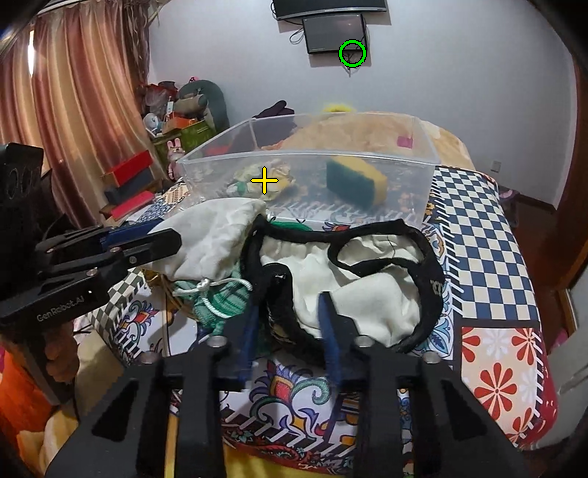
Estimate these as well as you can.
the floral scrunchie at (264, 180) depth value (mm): 203
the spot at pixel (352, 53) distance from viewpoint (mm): 1044
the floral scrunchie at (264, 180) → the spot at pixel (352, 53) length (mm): 1519
